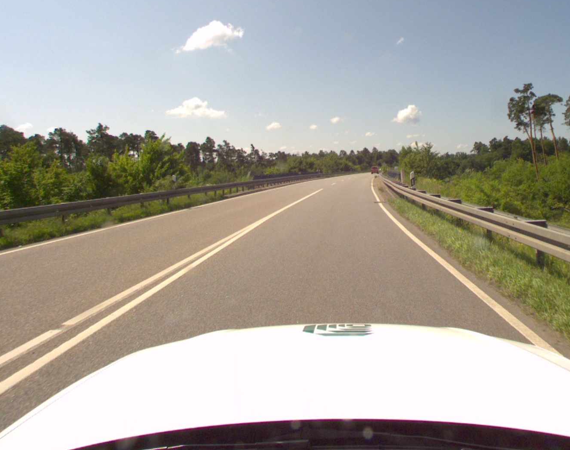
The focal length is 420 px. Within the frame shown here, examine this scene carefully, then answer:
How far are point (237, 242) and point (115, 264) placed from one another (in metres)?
2.44

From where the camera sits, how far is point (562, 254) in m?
4.32

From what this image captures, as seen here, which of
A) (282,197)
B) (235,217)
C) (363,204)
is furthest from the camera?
(282,197)

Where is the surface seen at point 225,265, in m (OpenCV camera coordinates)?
(-0.92, 0.60, 6.98)

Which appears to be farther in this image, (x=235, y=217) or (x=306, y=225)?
(x=235, y=217)

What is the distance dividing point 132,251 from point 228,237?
2.02 meters

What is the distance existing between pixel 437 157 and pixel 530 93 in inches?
894

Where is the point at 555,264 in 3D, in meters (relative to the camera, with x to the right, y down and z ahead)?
(3.71, 0.55, 5.49)

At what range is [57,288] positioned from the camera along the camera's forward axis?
6.06 m

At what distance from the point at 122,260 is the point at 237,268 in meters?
2.26

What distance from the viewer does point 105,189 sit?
22820mm

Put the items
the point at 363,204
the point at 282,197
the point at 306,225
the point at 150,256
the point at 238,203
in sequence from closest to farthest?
1. the point at 150,256
2. the point at 306,225
3. the point at 363,204
4. the point at 238,203
5. the point at 282,197

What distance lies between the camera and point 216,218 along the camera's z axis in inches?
537

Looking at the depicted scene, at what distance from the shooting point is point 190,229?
11418mm

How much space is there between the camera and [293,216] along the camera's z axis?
43.9 ft

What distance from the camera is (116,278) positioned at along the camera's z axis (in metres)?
6.47

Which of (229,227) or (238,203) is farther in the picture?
(238,203)

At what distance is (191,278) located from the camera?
6290 millimetres

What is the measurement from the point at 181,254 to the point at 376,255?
11.7 feet

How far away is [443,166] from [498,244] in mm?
65264

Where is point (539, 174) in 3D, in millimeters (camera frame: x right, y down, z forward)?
(46384, -8933, 71226)

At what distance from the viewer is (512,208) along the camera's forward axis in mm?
14760

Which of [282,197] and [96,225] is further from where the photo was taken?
[282,197]
